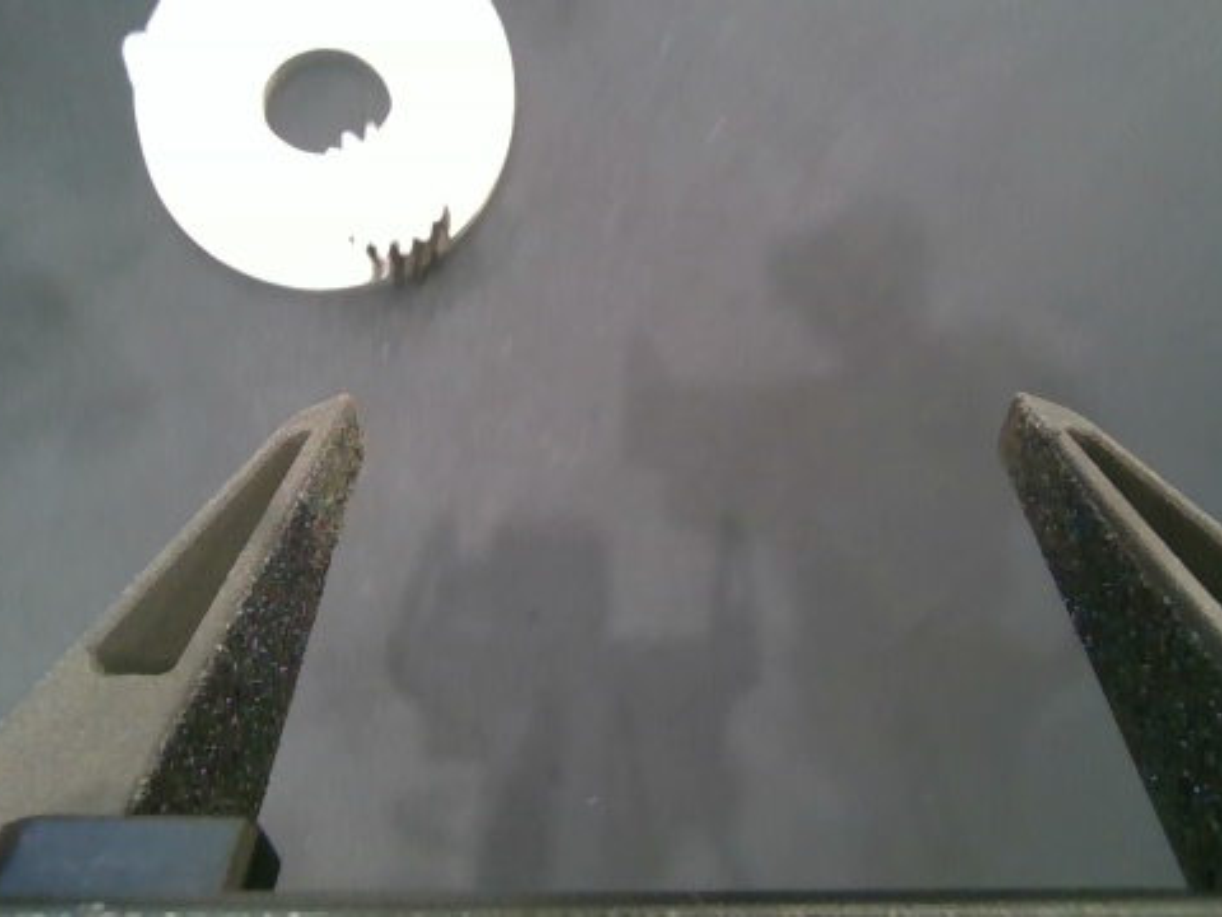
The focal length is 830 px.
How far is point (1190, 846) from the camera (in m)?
0.083
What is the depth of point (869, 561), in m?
0.312
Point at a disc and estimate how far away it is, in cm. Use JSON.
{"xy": [324, 103], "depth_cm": 31.6}
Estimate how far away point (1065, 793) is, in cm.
30.8
